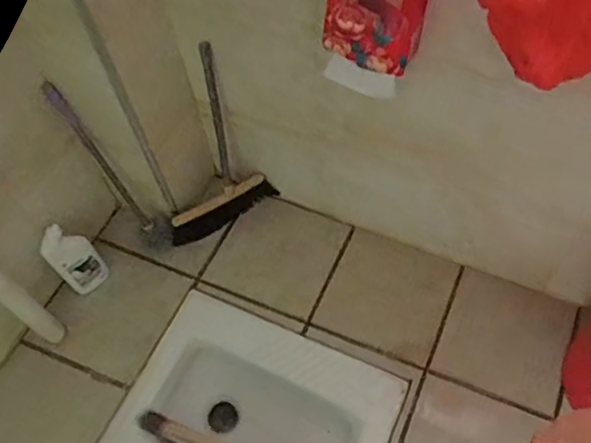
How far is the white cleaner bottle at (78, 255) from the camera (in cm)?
129.0
